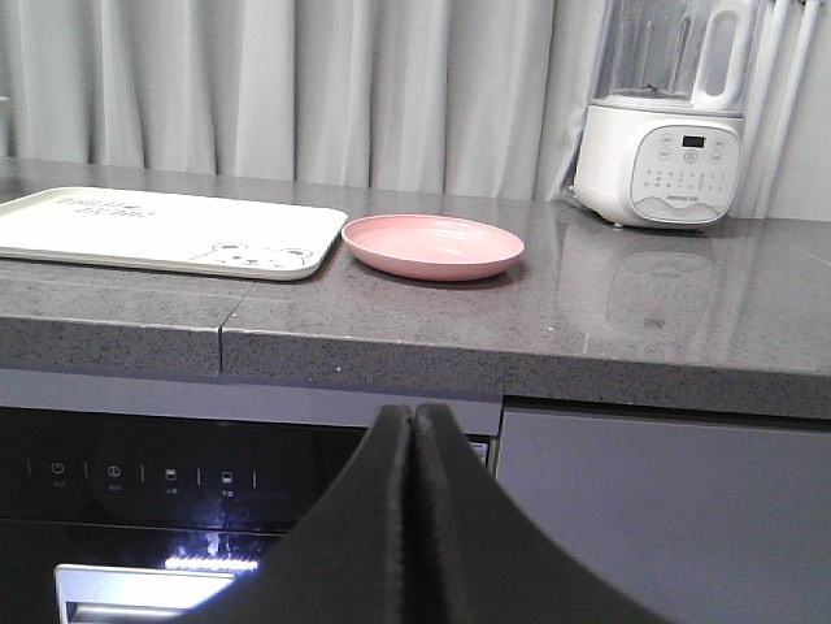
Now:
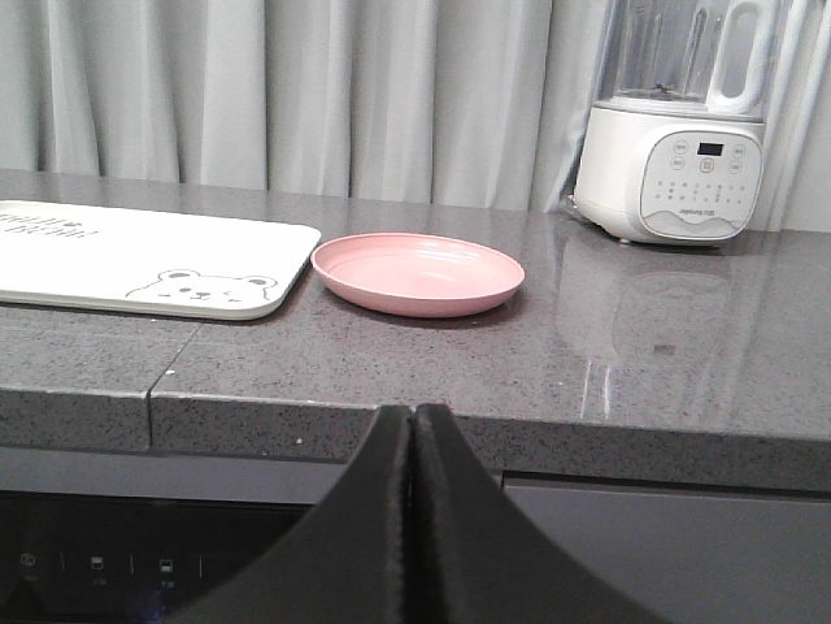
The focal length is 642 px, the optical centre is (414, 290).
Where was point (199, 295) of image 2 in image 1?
[249, 262]
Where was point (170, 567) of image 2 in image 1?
[230, 478]
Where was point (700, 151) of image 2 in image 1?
[684, 143]
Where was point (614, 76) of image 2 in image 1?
[610, 76]
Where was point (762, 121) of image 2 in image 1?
[742, 116]
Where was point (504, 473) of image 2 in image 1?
[503, 398]
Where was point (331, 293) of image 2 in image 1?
[359, 261]
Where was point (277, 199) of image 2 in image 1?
[304, 188]
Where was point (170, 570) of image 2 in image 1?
[230, 481]
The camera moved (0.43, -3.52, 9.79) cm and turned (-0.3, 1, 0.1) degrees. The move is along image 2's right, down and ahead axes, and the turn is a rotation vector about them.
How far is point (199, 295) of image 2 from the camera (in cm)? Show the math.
Match in image 1: (249, 262)
Lens distortion: small
With the camera's turn undone = (249, 262) rotated by (0.3, -1, -0.1) degrees = (237, 259)
Parallax in x = 237 - 199 = 38 px
Pixels from centre = 237 - 414 = -177 px
Depth = (focal length × move right - pixels from centre × move ahead) / parallax = (642 × 0.43 - (-177) × 9.79) / 38 = (276.06 - (-1732.83)) / 38 = 2008.89 / 38 = 52.9 cm
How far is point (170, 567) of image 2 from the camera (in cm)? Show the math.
Match in image 1: (230, 478)
Lens distortion: small
With the camera's turn undone = (230, 478) rotated by (0.3, -1, -0.1) degrees = (218, 476)
Parallax in y = 476 - 567 = -91 px
Pixels from centre = 476 - 290 = 186 px
Depth = (focal length × move down - pixels from centre × move ahead) / parallax = (642 × (-3.52) - 186 × 9.79) / (-91) = (-2259.84 - 1820.94) / (-91) = -4080.78 / (-91) = 44.8 cm
